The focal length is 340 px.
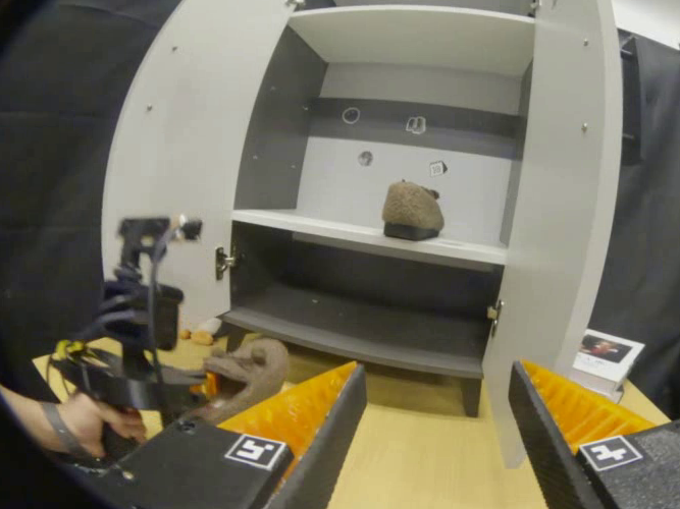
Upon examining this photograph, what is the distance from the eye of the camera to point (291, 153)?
714 millimetres

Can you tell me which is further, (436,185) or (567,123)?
(436,185)

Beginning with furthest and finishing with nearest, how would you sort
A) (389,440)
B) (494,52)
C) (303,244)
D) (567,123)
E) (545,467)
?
(303,244), (494,52), (389,440), (567,123), (545,467)

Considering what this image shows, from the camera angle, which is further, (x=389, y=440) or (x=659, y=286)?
(x=659, y=286)

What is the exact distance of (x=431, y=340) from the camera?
507 millimetres

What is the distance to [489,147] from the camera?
24.79 inches

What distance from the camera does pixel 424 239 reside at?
0.454 metres

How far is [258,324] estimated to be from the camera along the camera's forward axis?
523mm

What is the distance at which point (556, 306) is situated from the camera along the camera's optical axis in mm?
208

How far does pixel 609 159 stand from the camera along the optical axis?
151 mm

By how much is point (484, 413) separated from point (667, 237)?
906mm

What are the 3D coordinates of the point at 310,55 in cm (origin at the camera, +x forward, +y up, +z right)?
(62.7, 51.1, -10.6)

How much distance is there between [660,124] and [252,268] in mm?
1301

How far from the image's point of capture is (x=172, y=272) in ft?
1.468

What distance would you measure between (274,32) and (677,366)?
1.643m

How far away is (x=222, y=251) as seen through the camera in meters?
0.545

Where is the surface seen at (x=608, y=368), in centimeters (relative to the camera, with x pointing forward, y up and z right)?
(44.4, -27.3, 50.2)

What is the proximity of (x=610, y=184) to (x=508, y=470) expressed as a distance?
0.417 metres

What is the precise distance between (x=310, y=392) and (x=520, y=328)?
0.843 feet

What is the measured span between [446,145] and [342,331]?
0.500 m

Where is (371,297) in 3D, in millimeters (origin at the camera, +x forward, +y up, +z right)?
(712, -108, 67)

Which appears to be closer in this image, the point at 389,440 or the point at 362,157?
the point at 389,440

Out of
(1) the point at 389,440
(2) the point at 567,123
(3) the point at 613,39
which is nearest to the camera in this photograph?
(3) the point at 613,39
